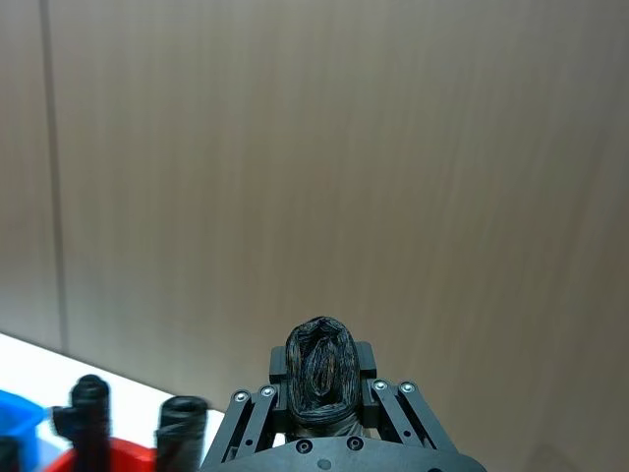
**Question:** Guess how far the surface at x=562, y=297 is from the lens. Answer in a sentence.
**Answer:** Judging by eye, the surface at x=562, y=297 is 0.400 metres from the camera.

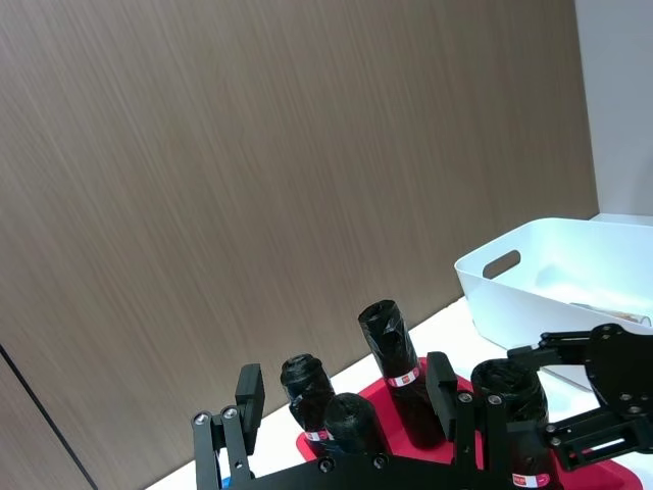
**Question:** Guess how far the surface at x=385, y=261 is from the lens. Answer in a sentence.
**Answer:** Judging by eye, the surface at x=385, y=261 is 0.628 metres from the camera.

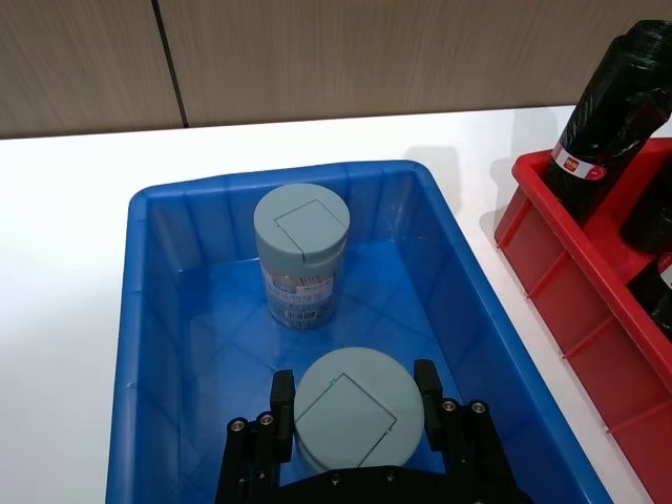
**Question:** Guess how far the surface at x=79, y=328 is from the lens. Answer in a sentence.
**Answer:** Judging by eye, the surface at x=79, y=328 is 0.250 metres from the camera.

